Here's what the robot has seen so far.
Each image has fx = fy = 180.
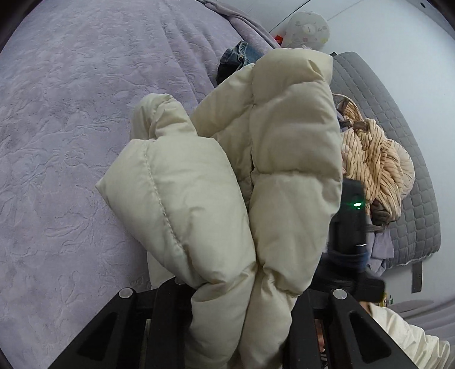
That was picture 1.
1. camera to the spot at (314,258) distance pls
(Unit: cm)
5.9 cm.
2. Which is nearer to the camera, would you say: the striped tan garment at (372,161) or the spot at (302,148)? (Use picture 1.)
The spot at (302,148).
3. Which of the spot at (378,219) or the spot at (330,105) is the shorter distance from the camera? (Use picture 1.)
The spot at (330,105).
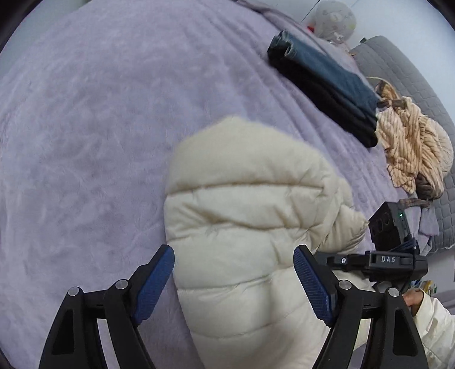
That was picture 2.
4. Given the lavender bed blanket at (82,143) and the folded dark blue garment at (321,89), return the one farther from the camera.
The folded dark blue garment.
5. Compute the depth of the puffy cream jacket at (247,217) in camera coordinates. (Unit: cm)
15.9 cm.
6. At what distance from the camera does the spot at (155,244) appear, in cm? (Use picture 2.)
19.5 cm.
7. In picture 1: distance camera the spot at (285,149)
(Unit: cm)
7.4 cm.
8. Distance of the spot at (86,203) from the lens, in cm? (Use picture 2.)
18.1 cm.
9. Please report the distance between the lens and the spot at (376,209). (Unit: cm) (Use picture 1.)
57.9 cm.
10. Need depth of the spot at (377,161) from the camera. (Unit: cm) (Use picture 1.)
58.2 cm.
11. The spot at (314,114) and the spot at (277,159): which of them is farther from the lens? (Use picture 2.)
The spot at (314,114).
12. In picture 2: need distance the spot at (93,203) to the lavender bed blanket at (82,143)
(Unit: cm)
10.6 cm.
